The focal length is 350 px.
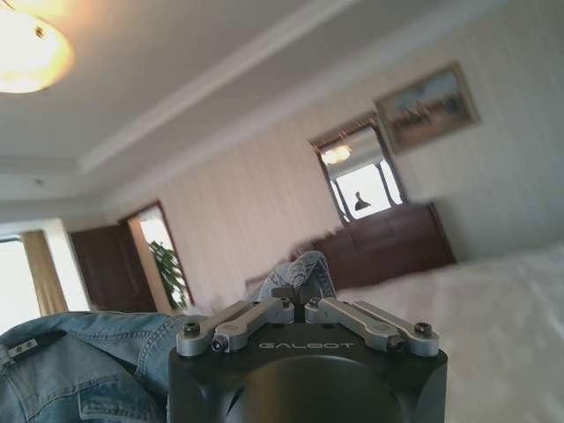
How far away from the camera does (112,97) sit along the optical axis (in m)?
2.84

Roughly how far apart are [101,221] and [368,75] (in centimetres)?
401.1

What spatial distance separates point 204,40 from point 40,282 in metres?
3.73

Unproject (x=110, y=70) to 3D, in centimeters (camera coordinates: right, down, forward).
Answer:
(-122.5, -105.2, 249.7)

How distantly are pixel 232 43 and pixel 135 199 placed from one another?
116.97 inches

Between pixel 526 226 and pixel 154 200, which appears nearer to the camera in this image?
pixel 526 226

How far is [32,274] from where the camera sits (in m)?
4.31

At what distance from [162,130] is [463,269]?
3047 millimetres

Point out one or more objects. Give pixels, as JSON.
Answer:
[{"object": "jacket", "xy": [305, 270]}]

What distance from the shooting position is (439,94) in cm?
316.3

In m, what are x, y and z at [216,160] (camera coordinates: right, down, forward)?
(-0.761, -0.653, 4.248)

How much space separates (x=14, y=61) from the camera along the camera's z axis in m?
1.66

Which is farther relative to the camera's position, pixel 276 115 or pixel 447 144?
pixel 276 115

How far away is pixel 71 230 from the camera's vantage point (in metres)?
4.39

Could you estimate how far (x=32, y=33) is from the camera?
1.57 metres

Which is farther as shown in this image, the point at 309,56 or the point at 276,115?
the point at 276,115

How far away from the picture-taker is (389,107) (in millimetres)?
3355

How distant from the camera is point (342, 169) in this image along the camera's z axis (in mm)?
3573
